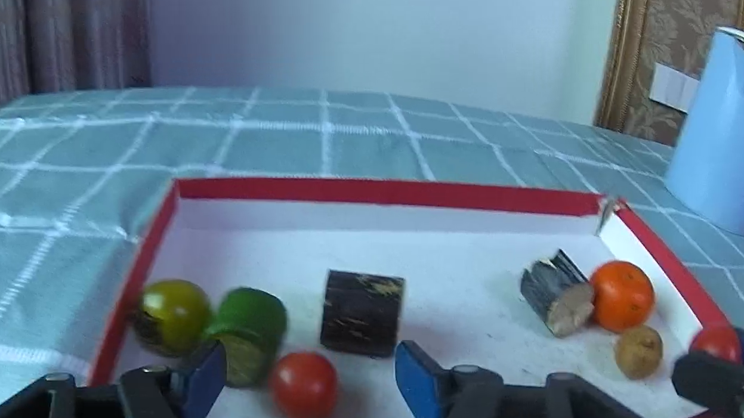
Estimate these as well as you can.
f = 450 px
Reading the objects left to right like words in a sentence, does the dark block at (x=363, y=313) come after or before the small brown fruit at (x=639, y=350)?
before
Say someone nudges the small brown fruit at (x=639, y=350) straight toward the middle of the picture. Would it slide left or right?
left
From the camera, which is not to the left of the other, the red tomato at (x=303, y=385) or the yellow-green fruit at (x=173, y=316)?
the red tomato
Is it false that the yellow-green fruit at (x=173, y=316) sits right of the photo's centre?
yes
